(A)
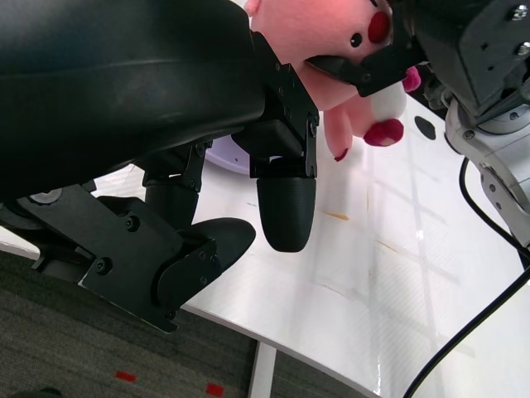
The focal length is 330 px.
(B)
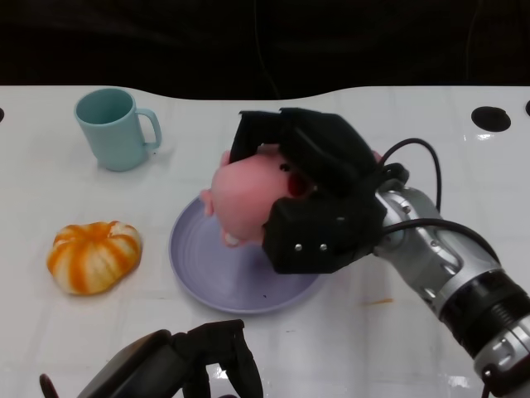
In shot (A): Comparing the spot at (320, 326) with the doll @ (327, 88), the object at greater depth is the spot at (320, 326).
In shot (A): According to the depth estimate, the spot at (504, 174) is 23.0 cm from the camera.
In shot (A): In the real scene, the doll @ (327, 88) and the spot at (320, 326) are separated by 20.8 cm, point to point.
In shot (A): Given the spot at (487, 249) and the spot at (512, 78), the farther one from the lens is the spot at (487, 249).
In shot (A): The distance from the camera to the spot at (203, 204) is 29.6 cm.
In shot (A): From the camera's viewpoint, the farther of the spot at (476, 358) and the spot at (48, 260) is the spot at (476, 358).
